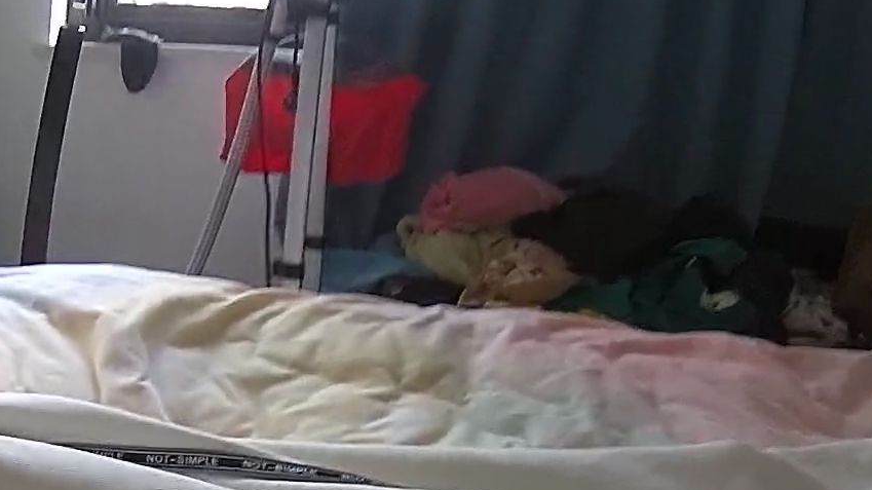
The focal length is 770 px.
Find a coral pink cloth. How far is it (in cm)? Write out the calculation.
Position in the image: (496, 196)
Endpoints: (421, 203), (563, 193)
Span in pixels = √((563 − 421)² + (203 − 193)²) = 142 px
Physical span ≈ 32.8 cm
Depth = focal length × physical span ÷ span in pixels = 770 × 32.8 ÷ 142 = 177.9 cm
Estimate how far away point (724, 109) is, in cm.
173.7
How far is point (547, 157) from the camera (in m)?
1.818
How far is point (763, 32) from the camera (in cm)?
164.9
